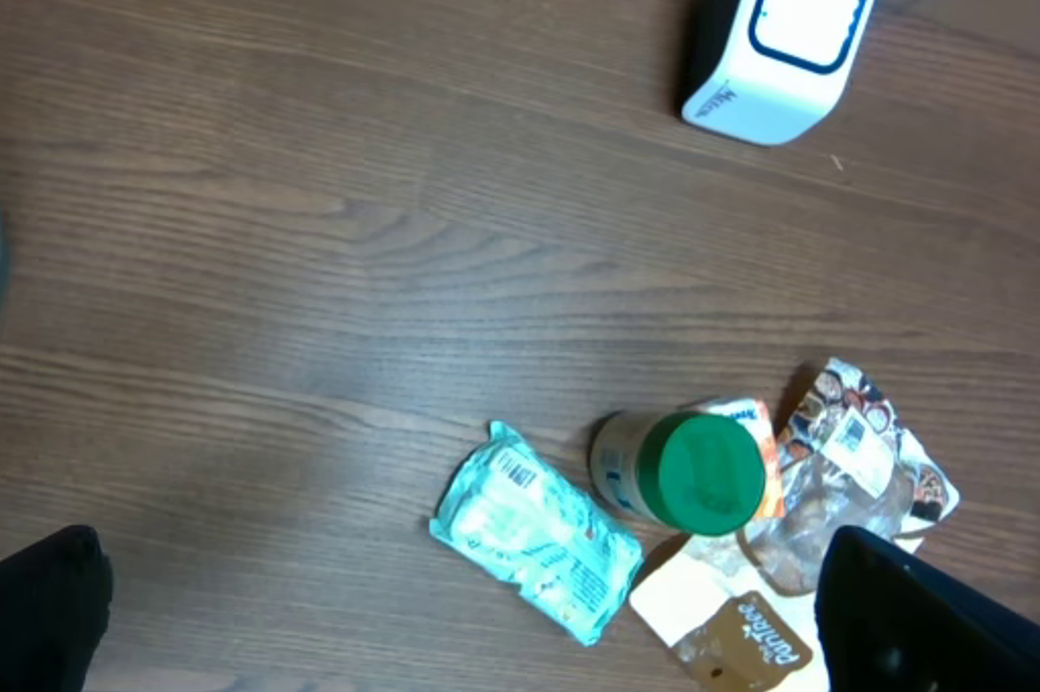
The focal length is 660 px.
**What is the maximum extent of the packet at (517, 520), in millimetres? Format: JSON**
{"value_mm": 120}

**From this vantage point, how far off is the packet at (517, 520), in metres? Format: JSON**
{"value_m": 0.390}

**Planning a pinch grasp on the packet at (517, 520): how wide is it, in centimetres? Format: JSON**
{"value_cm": 6.8}

